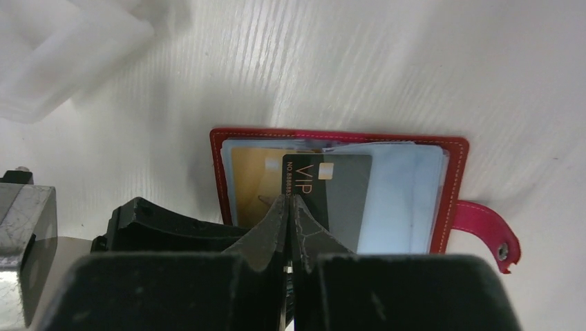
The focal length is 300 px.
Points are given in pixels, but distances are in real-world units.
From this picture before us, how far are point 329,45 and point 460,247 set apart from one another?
15.6cm

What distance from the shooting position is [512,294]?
0.205 meters

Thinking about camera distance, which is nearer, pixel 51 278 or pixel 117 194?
pixel 51 278

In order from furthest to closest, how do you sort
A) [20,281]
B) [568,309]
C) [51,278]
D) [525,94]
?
[568,309], [525,94], [51,278], [20,281]

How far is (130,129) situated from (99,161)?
0.161 feet

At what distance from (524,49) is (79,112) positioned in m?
0.284

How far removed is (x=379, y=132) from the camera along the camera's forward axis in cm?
17.7

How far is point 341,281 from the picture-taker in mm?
32

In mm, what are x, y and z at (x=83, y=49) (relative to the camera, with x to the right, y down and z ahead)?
(-110, -62, 157)

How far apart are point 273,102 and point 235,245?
11.7 cm

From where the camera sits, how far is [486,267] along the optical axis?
0.034 m

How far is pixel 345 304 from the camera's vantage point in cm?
3.1

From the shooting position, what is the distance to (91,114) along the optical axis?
22.1 centimetres

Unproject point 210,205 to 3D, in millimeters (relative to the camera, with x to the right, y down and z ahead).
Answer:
(-63, 30, 233)

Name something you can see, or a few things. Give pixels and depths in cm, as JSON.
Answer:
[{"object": "grey card", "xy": [346, 194], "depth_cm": 18.8}]

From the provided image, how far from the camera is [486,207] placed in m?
0.177

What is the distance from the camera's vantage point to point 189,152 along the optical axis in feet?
0.706

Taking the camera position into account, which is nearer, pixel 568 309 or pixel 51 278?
pixel 51 278
